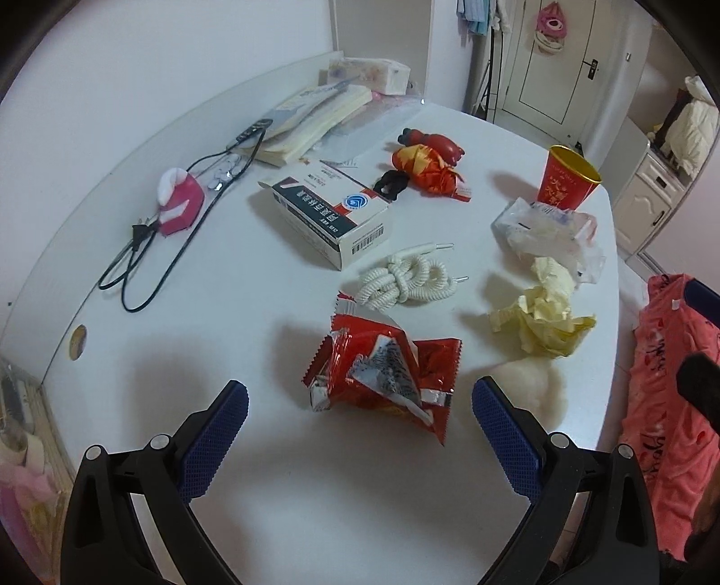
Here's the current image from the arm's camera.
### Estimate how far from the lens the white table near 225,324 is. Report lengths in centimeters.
22.1

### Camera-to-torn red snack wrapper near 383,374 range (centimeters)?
16.4

